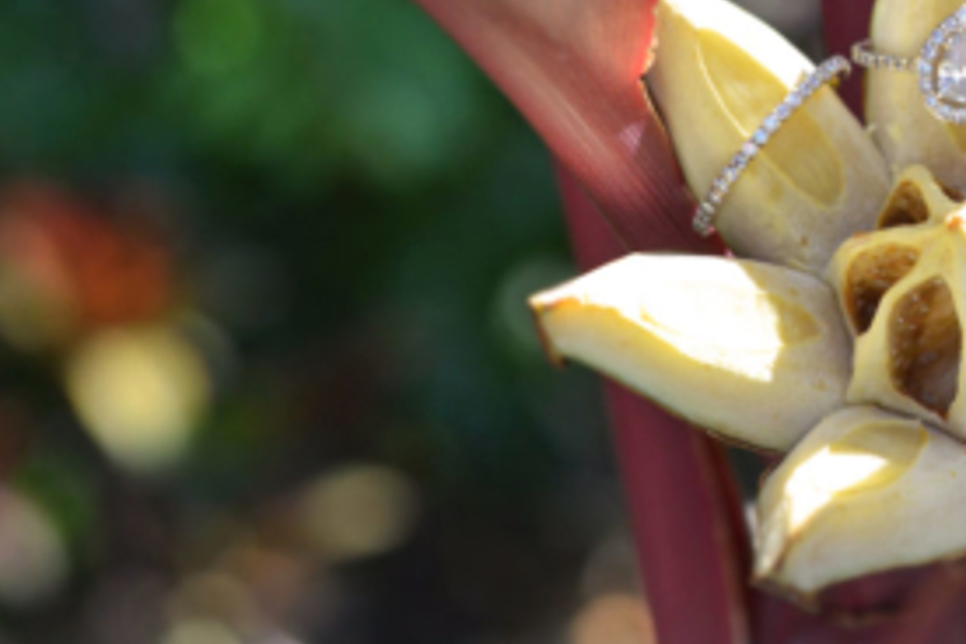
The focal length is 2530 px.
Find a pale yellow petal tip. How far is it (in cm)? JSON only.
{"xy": [708, 341], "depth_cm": 19.8}
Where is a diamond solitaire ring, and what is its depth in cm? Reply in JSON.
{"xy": [964, 68], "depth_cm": 20.8}
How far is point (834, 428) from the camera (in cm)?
20.0
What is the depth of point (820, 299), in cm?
20.9
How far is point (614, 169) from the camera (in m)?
0.209
